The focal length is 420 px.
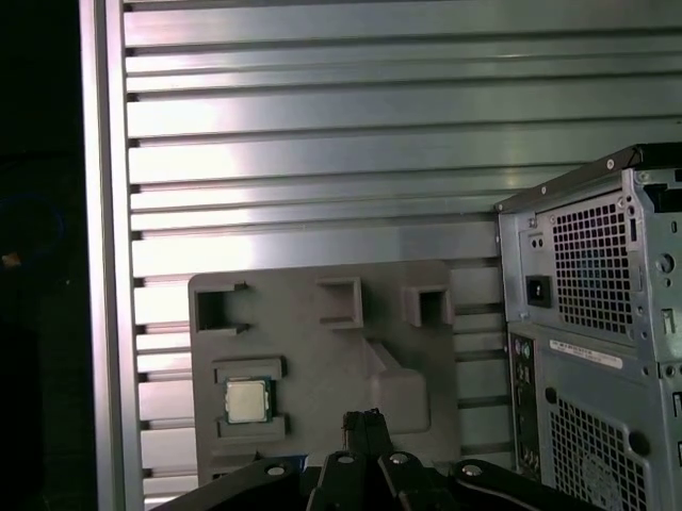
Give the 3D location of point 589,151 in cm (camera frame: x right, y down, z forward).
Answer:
(22.3, -9.8, 37.4)

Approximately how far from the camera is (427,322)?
14.03 inches

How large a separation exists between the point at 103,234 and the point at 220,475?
221 millimetres

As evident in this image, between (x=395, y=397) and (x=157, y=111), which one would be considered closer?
(x=395, y=397)

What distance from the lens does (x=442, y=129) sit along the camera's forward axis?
0.370m

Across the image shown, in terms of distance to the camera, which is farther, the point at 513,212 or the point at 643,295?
the point at 513,212

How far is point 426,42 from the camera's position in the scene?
373 mm

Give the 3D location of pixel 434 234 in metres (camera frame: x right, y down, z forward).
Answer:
(0.081, -0.023, 0.365)

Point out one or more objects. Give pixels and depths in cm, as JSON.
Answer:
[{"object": "cpu", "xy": [245, 399], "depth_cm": 33.5}]

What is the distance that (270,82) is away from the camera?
36.6 cm

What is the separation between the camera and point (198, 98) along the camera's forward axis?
0.364m

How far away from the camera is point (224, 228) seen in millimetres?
362

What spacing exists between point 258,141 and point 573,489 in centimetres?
34.9

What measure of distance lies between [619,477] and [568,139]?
0.904 ft

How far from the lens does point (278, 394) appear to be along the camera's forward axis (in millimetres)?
349

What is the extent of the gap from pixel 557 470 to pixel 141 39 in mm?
476

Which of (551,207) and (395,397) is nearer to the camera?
(395,397)

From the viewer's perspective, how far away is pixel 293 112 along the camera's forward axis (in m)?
0.366
